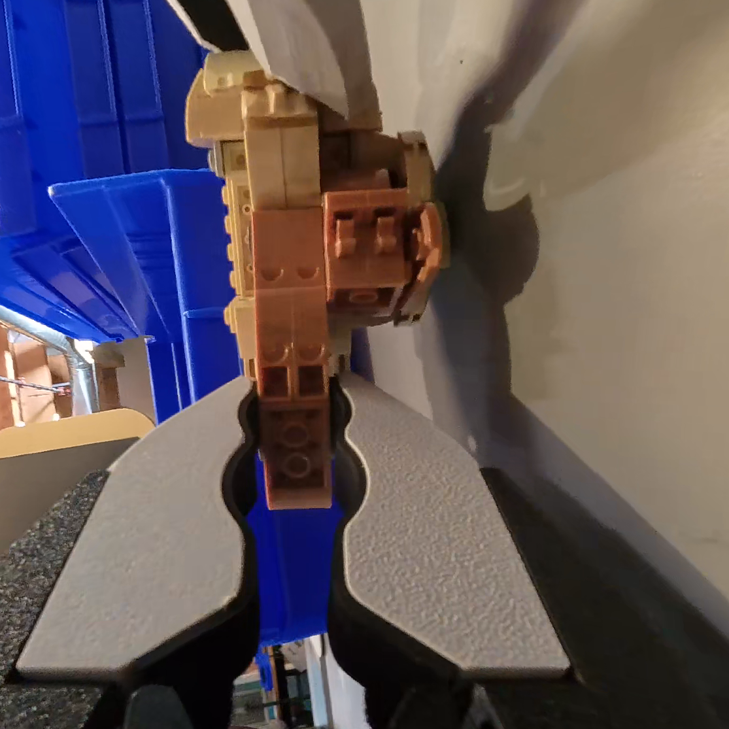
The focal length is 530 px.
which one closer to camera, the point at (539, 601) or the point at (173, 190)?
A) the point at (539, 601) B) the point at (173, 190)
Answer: A
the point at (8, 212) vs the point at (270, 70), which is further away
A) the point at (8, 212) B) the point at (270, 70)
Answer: A
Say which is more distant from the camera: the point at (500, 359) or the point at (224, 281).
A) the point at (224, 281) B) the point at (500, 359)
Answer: A
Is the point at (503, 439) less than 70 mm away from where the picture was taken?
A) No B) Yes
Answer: A
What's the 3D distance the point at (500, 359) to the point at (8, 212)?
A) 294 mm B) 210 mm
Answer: A
